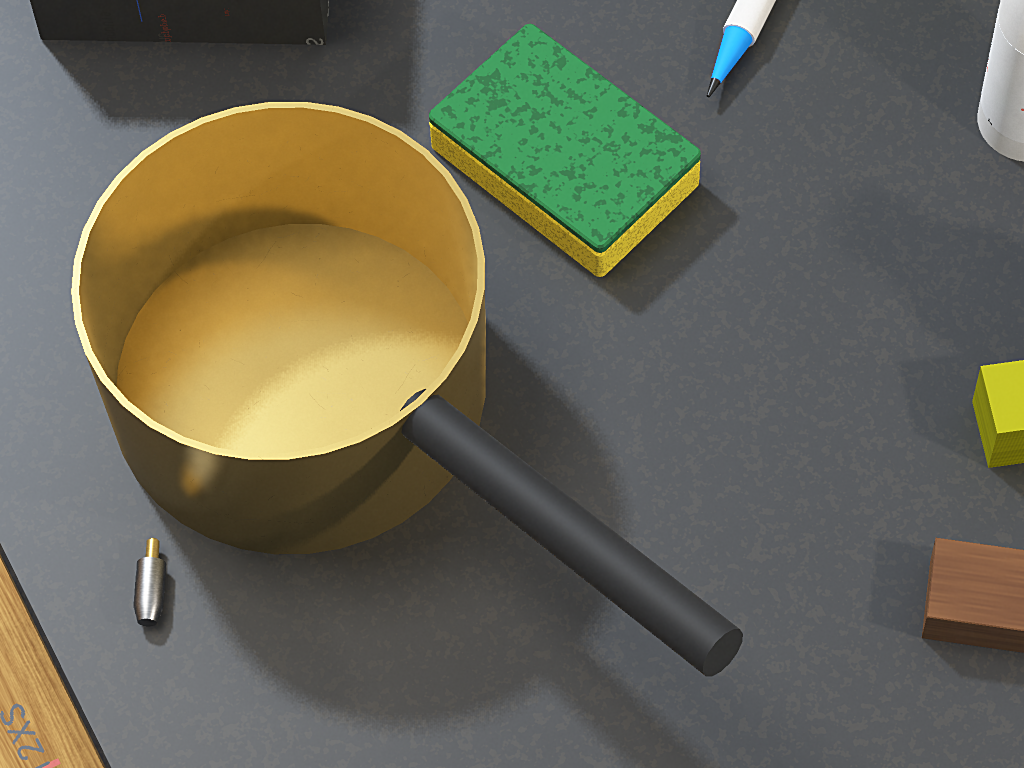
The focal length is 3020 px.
What's the minimum gripper opening that fits around the sponge at (565, 149)? (in centimeters) Roughly is fine.
7
How far from the pot at (318, 341) is the plug at (149, 585)? (in centimeters) Roughly is fine.
14
how long the sponge at (565, 149) is? (in centimeters) Roughly is fine.
11
